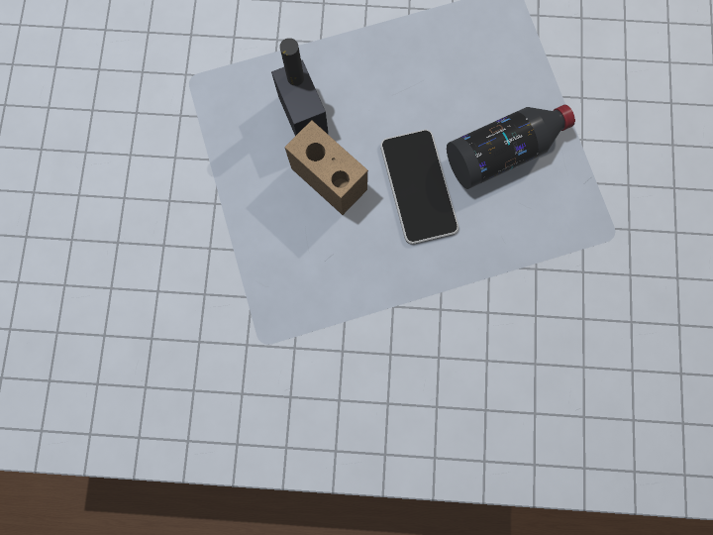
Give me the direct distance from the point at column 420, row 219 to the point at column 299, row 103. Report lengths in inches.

About 8.2 in.

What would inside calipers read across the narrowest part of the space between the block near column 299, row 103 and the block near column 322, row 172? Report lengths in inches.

About 0.3 in.

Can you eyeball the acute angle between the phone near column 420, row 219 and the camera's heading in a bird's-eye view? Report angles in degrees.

About 13°.

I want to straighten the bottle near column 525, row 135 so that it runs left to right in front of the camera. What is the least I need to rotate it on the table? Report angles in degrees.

About 25°.

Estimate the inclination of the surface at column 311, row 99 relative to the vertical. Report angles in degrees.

About 90°.

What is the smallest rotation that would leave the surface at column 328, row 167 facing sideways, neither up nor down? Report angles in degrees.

About 90°.

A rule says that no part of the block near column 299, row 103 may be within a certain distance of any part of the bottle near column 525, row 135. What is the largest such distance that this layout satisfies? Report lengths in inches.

About 6.1 in.

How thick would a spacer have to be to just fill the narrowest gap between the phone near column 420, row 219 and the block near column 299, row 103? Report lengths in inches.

About 2.8 in.

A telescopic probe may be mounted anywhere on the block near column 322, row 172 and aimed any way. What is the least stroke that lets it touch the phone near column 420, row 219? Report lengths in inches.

About 1.2 in.

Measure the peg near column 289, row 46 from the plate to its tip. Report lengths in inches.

About 2.7 in.

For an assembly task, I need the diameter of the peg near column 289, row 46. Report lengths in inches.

About 0.8 in.

